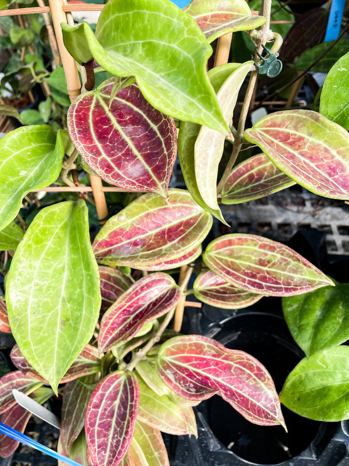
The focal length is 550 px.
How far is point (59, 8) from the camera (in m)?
0.379
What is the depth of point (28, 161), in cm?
41.4
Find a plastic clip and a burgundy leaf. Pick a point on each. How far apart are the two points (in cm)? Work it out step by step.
Plastic clip: pixel (269, 64), depth ≈ 38.2 cm
Burgundy leaf: pixel (262, 265), depth ≈ 49.0 cm
Difference in the image plane ≈ 14.6 cm
Depth difference = 49.0 - 38.2 = 10.8 cm
Distance = √(difference in the image plane² + depth difference²) = √(14.6² + 10.8²) = 18.2 cm
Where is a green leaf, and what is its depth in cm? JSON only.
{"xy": [54, 290], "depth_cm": 43.0}
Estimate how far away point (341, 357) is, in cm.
54.2
